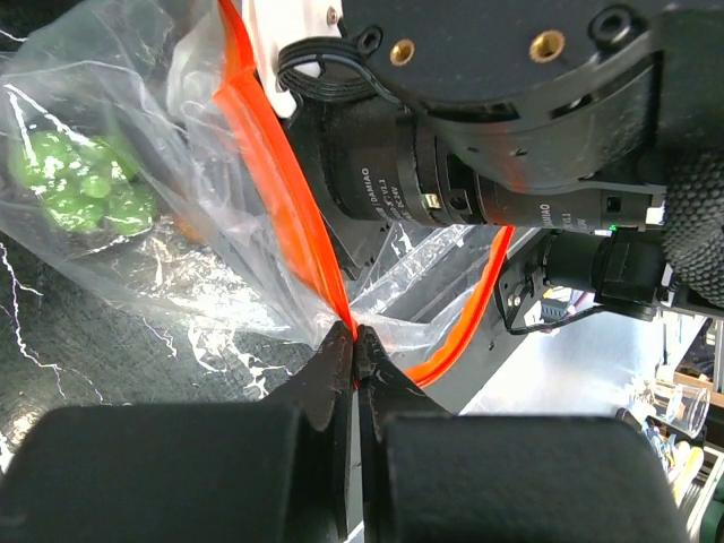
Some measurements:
- What is the distance between the camera and the point at (54,233), in centimetres? Leave out the unit.
= 21.6
- Depth-wise, the point at (601,320) or the point at (140,268): which comes first?
= point at (140,268)
- How much farther from the viewer is the point at (615,389) than the point at (565,359), in centimetres? Leave out the unit.
= 14.5
- Tell me the distance from the viewpoint to the point at (130,347). (Unit: centimetres) Leave out the unit.
= 24.9
- Can you estimate how far the point at (565,359) is from the point at (226,315), in centimetres? Leave out the unit.
= 48.8
